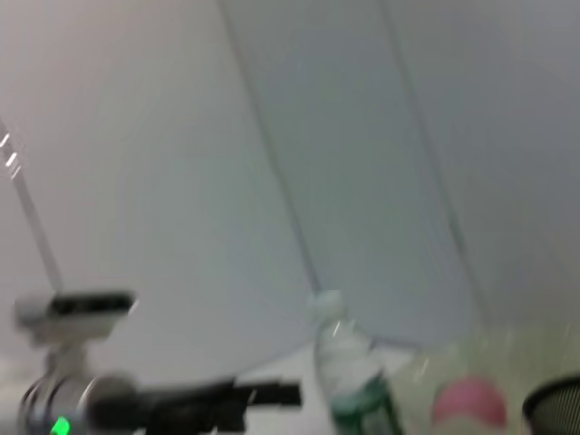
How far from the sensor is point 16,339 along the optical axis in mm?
781

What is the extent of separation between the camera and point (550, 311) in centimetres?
56.9

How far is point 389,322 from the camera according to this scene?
844mm

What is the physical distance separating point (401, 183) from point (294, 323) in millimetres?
387

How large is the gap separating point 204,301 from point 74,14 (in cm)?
49.1

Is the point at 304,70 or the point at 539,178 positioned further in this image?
the point at 304,70

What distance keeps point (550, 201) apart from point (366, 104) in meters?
0.281

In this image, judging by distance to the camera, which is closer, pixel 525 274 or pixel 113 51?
pixel 525 274

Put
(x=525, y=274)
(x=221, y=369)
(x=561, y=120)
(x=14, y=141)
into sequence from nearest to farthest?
1. (x=561, y=120)
2. (x=525, y=274)
3. (x=14, y=141)
4. (x=221, y=369)

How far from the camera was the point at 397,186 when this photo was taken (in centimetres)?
72.1

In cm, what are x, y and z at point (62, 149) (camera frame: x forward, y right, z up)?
(82.5, -34.8, 10.4)

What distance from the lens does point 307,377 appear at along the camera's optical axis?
81.9 cm

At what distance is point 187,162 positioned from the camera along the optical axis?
2.995ft

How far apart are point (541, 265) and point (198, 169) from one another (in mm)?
563

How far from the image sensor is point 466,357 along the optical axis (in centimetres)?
60.4

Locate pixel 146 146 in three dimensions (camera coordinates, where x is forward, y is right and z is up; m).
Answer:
(0.883, -0.241, 0.116)

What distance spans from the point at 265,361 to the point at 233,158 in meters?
0.358

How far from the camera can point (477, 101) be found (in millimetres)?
569

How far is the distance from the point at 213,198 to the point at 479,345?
50.3 cm

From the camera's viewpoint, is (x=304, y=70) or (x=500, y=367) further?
(x=304, y=70)

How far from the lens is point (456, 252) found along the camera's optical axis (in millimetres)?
662

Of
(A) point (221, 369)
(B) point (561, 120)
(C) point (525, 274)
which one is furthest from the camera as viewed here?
(A) point (221, 369)

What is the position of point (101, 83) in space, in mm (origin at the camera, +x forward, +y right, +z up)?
(857, -302, 209)
